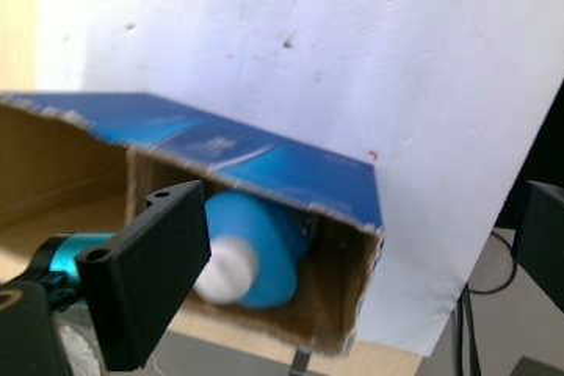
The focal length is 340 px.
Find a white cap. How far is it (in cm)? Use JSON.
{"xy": [226, 279], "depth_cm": 17.8}
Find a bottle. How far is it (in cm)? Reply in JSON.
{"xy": [260, 232], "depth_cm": 19.5}
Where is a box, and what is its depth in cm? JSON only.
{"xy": [90, 144], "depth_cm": 30.2}
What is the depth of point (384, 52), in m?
0.318
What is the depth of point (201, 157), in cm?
20.4
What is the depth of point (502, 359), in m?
1.199
